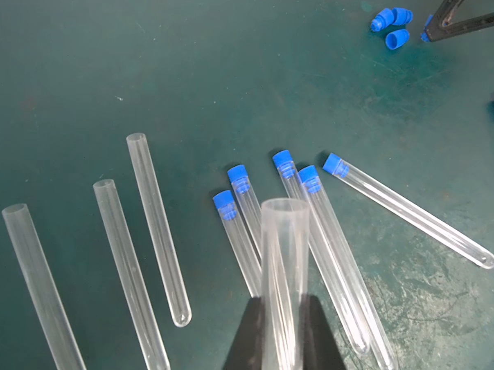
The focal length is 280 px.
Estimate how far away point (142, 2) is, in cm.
27.0
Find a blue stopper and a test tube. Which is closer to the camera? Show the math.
Blue stopper: at (385, 17), depth ≈ 27.1 cm
Test tube: at (136, 140), depth ≈ 23.6 cm
Compare the depths: 23.6 < 27.1
Closer: test tube
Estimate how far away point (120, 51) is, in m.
0.256
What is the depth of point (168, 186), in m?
0.228
